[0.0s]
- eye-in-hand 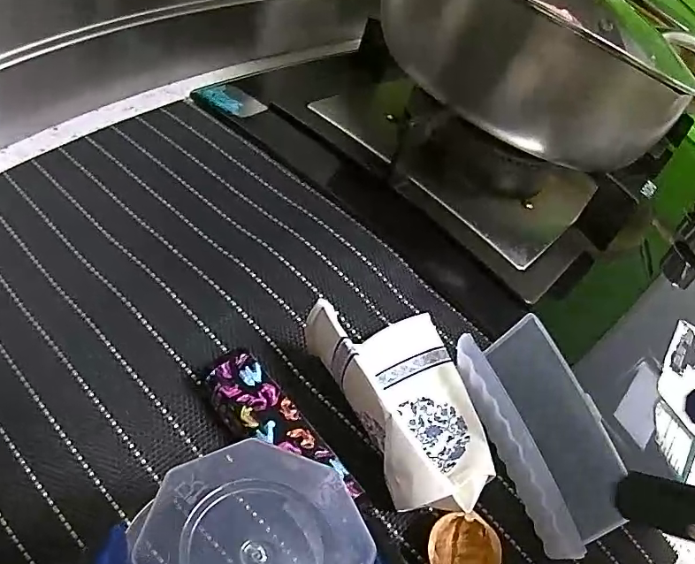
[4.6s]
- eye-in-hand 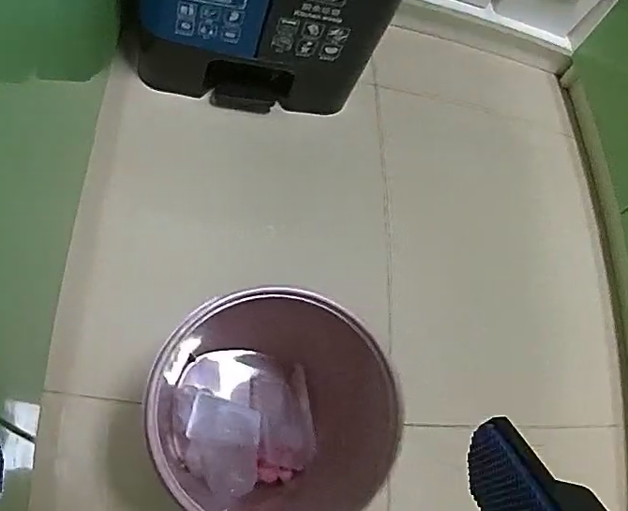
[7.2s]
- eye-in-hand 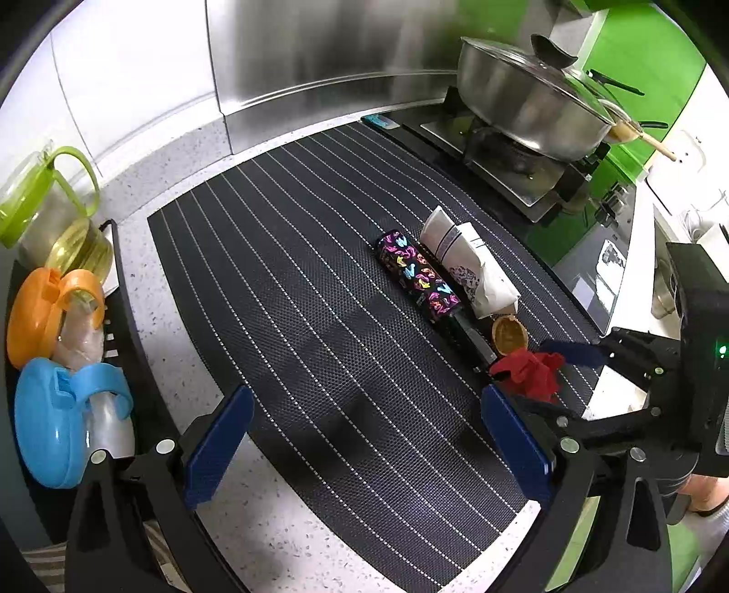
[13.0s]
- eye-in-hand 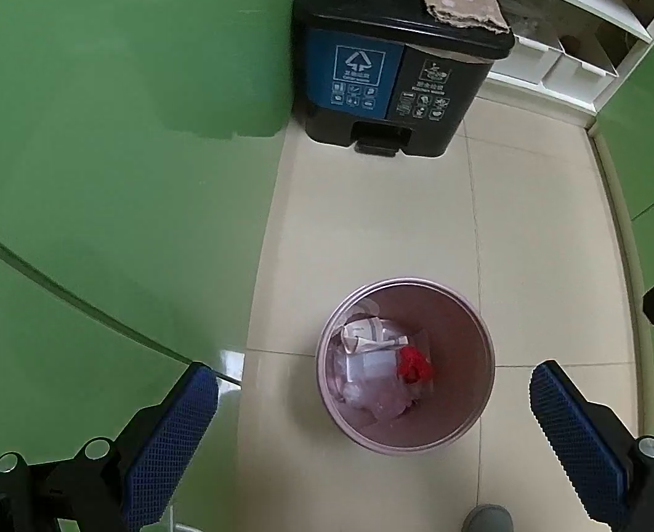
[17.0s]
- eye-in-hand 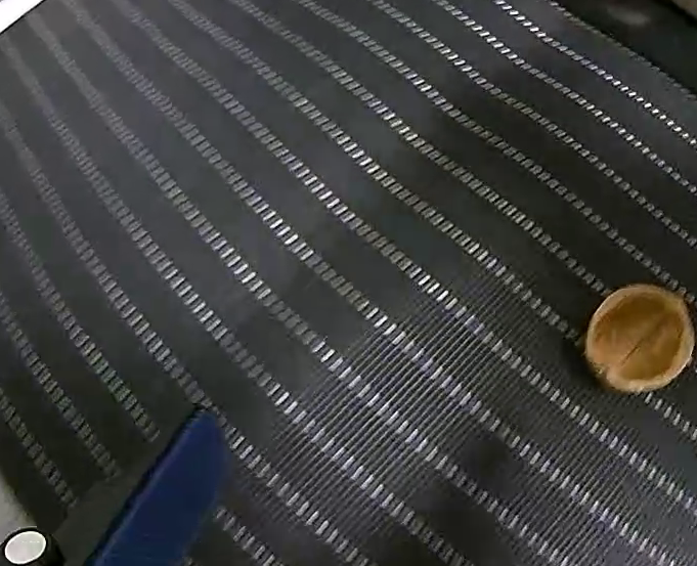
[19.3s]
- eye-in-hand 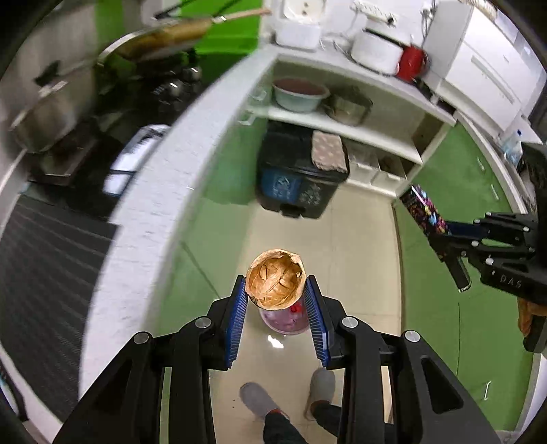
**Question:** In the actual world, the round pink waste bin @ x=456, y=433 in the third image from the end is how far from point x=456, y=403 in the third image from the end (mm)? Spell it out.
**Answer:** seventy-three millimetres

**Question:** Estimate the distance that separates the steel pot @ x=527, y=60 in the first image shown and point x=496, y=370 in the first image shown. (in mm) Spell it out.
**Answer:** one hundred sixty-one millimetres

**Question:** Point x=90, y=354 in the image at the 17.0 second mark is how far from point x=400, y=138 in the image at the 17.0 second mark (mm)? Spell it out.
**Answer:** one hundred forty millimetres

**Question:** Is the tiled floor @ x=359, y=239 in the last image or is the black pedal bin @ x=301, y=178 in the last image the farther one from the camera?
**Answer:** the tiled floor

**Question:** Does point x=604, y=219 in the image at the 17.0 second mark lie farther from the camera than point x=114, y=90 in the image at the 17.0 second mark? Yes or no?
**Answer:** no

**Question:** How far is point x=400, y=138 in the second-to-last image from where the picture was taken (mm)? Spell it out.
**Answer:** two hundred thirty-four millimetres

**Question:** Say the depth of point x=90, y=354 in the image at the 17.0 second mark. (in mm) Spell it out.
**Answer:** two hundred twelve millimetres

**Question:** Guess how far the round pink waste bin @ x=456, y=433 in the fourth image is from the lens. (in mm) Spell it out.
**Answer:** three hundred eighty-nine millimetres

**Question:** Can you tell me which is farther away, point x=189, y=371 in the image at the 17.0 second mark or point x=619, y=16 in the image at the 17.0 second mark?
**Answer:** point x=619, y=16 in the image at the 17.0 second mark

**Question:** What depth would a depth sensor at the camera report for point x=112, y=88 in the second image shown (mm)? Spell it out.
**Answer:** eight hundred sixty-seven millimetres

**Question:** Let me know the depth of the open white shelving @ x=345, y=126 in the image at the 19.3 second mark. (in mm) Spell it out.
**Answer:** nine hundred eighty-two millimetres

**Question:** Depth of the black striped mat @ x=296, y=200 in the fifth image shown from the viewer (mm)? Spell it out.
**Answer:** two hundred twenty-eight millimetres

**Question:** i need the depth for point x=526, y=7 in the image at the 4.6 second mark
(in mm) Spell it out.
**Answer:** one thousand fifty-eight millimetres

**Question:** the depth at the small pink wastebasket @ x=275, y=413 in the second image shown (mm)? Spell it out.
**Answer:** six hundred twelve millimetres

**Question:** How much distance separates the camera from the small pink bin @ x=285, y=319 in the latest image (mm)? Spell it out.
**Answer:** eight hundred two millimetres

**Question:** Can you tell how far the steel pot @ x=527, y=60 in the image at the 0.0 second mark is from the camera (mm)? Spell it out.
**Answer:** two hundred sixty millimetres

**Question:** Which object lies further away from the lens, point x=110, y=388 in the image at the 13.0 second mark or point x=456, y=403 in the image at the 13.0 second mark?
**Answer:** point x=456, y=403 in the image at the 13.0 second mark

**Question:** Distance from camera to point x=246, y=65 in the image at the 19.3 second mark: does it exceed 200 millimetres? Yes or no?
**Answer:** yes

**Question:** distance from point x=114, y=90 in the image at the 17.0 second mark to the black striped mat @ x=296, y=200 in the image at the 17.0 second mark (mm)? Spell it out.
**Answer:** one hundred eight millimetres

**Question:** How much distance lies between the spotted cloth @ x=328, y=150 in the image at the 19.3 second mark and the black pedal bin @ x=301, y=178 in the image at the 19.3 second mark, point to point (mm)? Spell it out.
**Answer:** one hundred eighty-three millimetres

